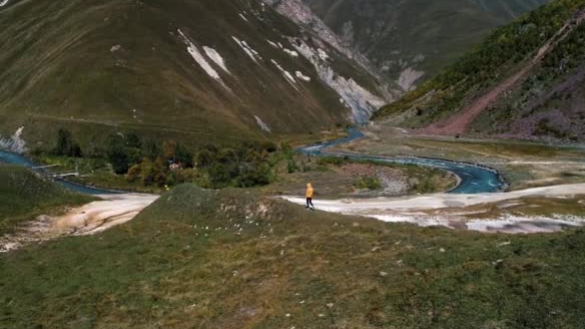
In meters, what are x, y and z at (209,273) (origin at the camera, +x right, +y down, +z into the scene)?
(-4.87, 6.41, 27.52)

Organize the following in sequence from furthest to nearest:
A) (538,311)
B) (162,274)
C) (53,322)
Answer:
(162,274) → (53,322) → (538,311)

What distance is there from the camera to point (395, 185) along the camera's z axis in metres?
67.9

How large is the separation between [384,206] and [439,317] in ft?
90.7

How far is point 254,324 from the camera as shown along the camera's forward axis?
65.4 ft

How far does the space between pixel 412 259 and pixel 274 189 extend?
45.6 m

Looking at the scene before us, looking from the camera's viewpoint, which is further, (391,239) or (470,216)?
(470,216)

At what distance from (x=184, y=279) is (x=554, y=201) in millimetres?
33770

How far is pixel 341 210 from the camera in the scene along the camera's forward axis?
4261cm

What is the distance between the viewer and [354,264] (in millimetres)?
23865

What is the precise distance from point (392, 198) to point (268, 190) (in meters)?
22.0

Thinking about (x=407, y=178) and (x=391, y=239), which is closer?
(x=391, y=239)

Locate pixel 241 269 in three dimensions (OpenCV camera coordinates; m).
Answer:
(-2.92, 6.05, 27.01)

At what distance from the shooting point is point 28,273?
98.5 ft

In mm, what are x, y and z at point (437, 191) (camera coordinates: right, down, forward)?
(18798, 3462, 60993)

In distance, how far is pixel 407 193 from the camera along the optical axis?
60.2 m

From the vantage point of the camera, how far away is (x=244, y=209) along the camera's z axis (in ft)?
120

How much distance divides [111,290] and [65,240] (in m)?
13.4

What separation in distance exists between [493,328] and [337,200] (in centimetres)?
3472

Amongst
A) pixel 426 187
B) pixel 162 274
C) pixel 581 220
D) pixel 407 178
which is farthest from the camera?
pixel 407 178

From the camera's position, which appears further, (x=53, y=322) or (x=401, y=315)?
(x=53, y=322)

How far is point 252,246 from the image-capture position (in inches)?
1211

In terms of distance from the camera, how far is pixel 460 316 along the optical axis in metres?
16.6
